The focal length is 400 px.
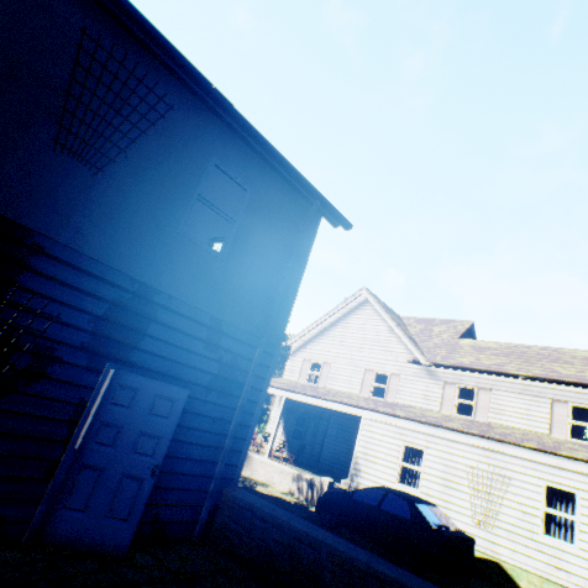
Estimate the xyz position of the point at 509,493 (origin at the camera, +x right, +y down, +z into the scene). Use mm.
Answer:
(7183, 6577, 12959)

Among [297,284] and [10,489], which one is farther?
[297,284]

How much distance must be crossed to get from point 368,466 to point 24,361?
14.3m

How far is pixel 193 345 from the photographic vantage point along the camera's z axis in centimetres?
700

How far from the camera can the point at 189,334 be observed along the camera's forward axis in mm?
6940

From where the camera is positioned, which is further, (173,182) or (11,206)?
(173,182)

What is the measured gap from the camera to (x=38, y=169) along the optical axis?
5.28 metres

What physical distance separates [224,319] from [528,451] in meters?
11.7

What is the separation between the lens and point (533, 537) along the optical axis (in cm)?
1215

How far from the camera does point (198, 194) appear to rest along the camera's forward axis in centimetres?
693

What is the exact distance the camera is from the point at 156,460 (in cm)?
599

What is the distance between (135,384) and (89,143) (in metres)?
3.48

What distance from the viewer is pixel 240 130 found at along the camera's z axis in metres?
7.34

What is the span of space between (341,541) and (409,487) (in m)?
10.6

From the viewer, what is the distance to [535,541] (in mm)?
12075

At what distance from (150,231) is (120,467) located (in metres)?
3.39

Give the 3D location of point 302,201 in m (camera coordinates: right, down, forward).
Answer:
(0.21, -2.11, 8.86)

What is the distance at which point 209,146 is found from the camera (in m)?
7.06

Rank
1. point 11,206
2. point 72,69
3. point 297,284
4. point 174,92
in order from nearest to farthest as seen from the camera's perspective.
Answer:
point 11,206, point 72,69, point 174,92, point 297,284

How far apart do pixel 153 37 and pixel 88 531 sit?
6.92m

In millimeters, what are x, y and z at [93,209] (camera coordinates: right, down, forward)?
(-2777, -1208, 5757)

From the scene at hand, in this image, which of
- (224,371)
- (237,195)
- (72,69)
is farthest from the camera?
(237,195)

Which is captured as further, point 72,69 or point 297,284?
point 297,284
